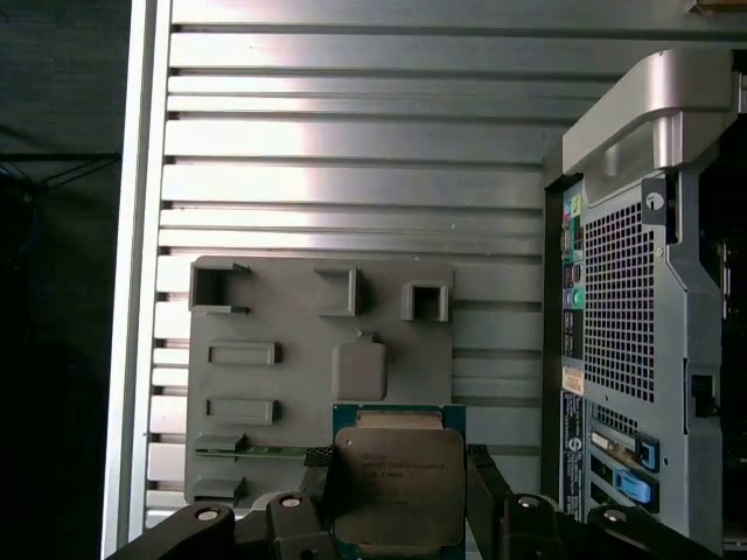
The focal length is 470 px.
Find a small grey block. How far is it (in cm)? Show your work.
Pixel: (358, 362)
Opposite edges: (333, 370), (385, 370)
Span in pixels = 385 - 333 = 52 px
True span ≈ 2.8 cm
Depth = focal length · true span / span in pixels = 470 · 2.8 / 52 = 25.3 cm
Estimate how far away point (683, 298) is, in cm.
21.8
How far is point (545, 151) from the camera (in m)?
0.39
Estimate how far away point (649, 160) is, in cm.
24.7
